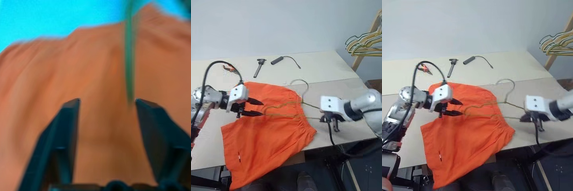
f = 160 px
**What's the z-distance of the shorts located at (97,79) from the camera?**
~8.6 in

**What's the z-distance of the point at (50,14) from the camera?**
~13.4 in

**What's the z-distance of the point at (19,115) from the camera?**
~8.4 in

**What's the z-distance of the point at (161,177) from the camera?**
~2.9 in

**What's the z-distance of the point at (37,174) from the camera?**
~2.4 in

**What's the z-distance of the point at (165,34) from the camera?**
~9.3 in

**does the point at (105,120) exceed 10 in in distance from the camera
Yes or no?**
No

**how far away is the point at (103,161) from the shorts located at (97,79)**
~4.2 in

